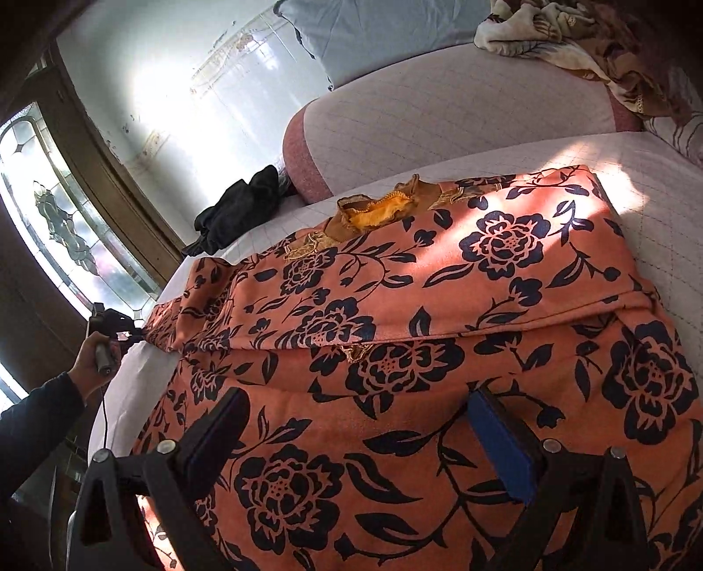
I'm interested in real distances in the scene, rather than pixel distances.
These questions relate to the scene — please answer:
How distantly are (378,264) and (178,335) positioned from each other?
0.898 ft

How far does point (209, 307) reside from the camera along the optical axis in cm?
34.8

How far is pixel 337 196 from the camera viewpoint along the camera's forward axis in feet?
1.578

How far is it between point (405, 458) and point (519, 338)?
8.9cm

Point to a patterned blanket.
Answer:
(571, 39)

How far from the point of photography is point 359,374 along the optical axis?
169 millimetres

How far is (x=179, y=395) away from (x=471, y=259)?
31.4 cm

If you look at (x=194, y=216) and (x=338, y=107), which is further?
(x=194, y=216)

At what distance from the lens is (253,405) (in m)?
0.161

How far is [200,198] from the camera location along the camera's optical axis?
971 mm

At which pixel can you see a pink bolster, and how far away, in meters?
[439,118], 0.361 meters

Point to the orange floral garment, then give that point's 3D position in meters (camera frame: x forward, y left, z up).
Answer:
(439, 307), at (0.168, -0.053, 0.000)

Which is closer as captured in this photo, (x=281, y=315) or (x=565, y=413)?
(x=565, y=413)

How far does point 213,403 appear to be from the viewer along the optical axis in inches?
7.30

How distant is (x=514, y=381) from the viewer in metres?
0.105

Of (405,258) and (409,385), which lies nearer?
(409,385)

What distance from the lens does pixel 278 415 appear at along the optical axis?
147mm

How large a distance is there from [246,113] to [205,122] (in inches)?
7.53

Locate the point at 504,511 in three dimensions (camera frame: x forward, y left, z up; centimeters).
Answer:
(7.3, -5.9, -8.1)

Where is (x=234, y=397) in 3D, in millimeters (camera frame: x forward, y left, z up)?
(95, 49, -35)
